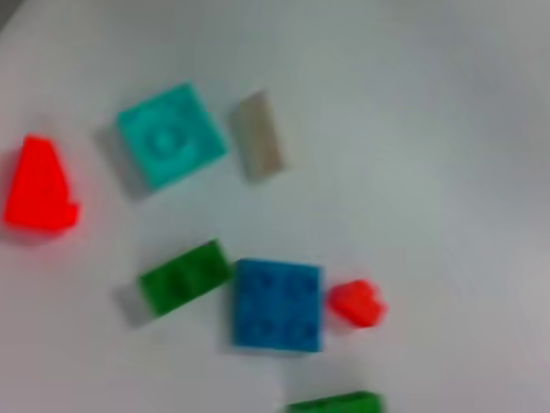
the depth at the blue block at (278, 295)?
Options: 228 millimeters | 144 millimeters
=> 228 millimeters
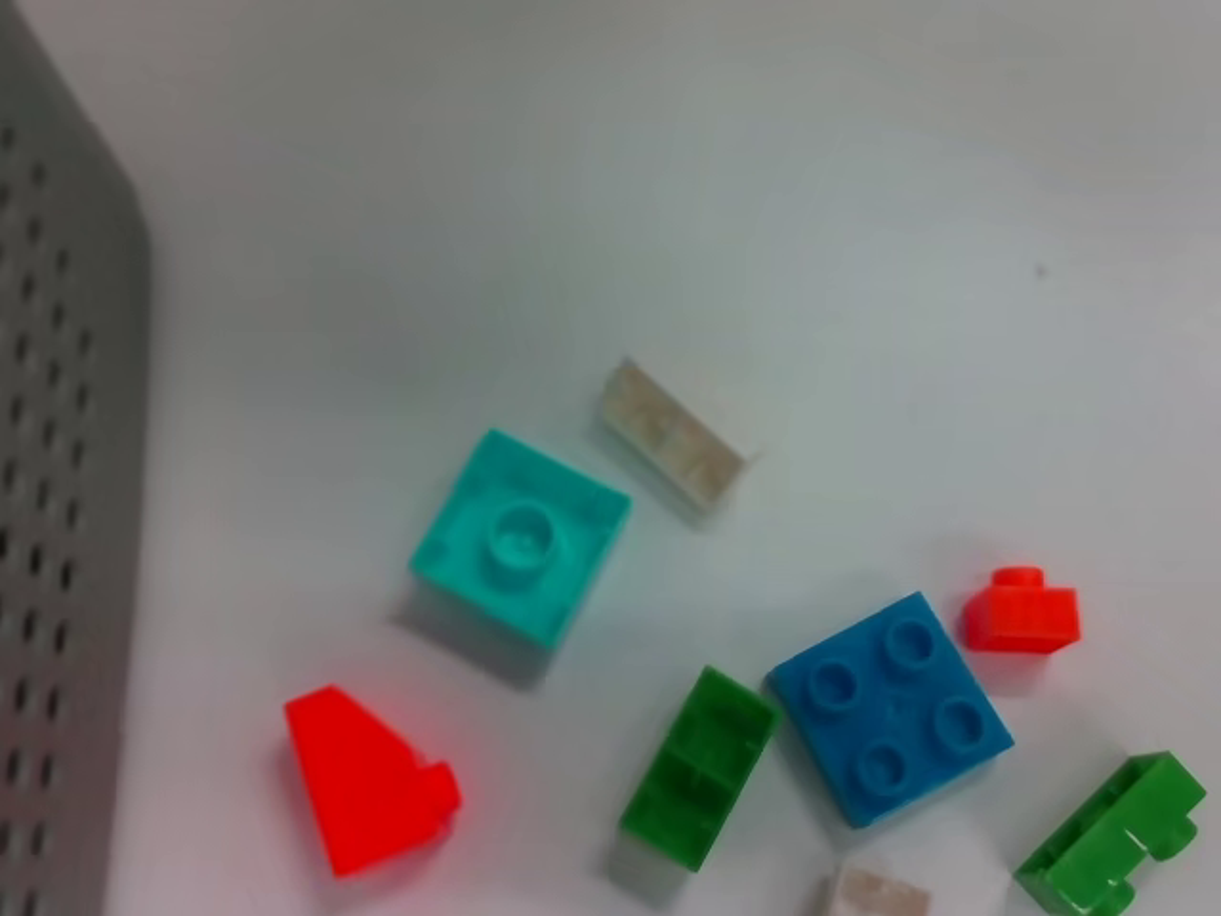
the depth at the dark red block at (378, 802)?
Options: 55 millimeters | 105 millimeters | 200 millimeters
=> 200 millimeters
